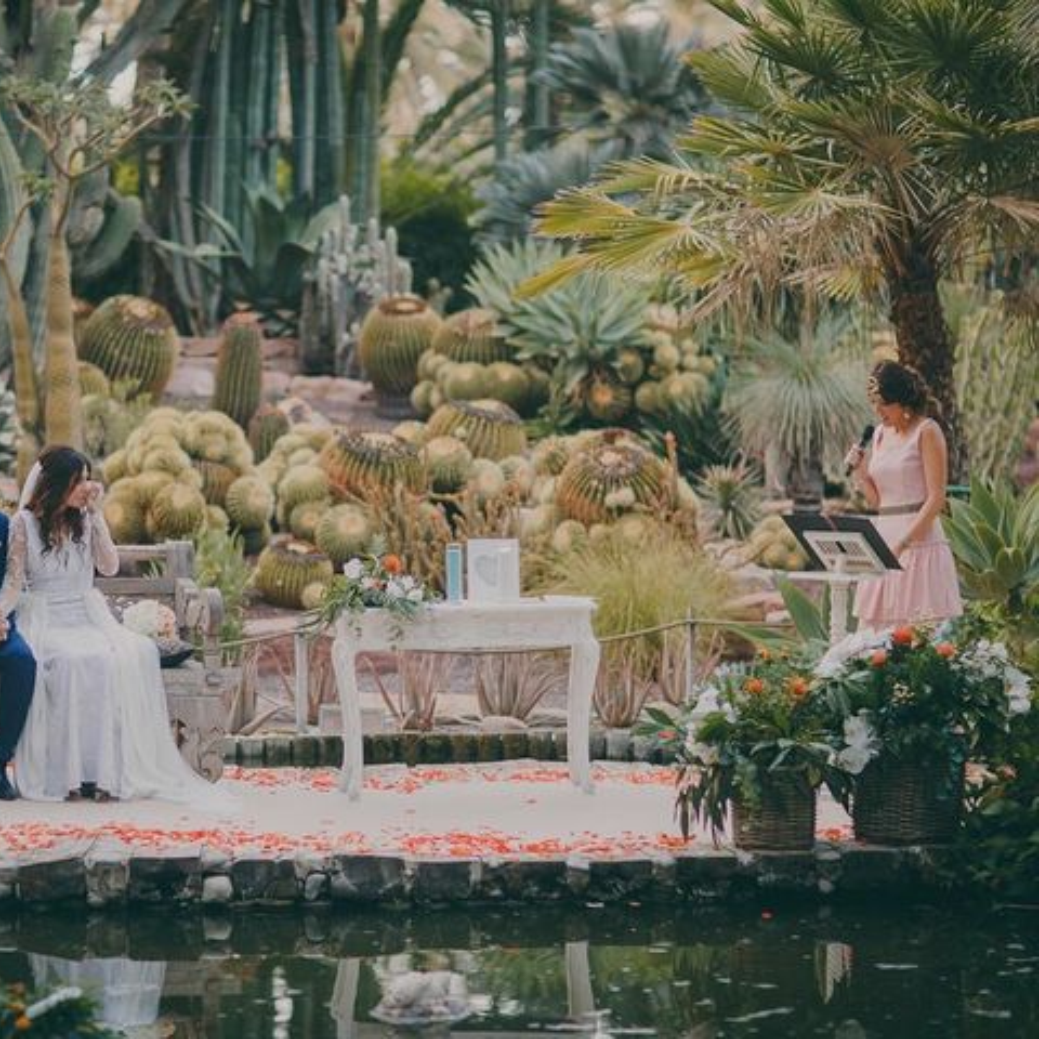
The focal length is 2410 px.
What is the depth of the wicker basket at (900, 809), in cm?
793.8
